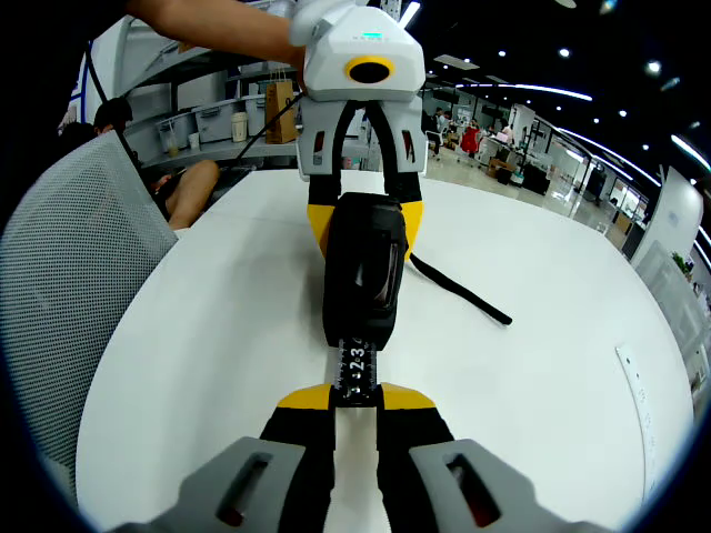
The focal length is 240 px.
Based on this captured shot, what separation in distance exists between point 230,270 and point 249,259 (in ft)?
0.079

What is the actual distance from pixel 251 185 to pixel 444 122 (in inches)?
205.18

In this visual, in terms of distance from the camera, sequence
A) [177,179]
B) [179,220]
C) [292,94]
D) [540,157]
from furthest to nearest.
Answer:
[540,157], [292,94], [177,179], [179,220]

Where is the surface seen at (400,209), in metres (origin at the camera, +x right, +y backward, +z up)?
(0.026, -0.146, 0.043)

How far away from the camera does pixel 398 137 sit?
0.151 meters

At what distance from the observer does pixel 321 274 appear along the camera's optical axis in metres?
0.219

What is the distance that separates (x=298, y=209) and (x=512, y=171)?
476.7 cm

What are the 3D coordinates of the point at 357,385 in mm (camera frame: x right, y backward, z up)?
(-1, -113, -58)

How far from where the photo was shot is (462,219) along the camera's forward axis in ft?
1.139

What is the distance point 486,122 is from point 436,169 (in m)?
2.949

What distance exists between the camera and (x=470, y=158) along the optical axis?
160.26 inches

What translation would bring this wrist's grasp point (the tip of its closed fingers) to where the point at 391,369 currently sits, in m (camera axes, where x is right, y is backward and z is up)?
(0.018, -0.027, -0.003)

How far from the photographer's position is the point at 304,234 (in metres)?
0.267

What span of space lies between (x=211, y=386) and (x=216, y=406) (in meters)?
0.016

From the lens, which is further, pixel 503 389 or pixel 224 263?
pixel 224 263

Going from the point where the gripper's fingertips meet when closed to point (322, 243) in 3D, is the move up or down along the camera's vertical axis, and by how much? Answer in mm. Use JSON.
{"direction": "up", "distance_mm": 85}

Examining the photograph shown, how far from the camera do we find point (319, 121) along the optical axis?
0.457 ft

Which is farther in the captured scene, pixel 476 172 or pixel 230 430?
pixel 476 172

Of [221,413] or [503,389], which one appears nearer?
[221,413]

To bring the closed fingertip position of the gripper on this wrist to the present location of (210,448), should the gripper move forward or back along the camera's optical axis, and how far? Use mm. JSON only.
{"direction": "back", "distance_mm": 34}

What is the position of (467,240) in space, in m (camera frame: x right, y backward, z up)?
(0.148, -0.298, 0.048)

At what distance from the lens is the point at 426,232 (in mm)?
298

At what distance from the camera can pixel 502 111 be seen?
3.906 meters

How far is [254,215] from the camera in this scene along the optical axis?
294 millimetres

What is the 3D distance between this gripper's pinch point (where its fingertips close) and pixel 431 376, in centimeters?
5.4

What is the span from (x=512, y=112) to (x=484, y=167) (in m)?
2.026

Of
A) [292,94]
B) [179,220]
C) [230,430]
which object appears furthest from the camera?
[292,94]
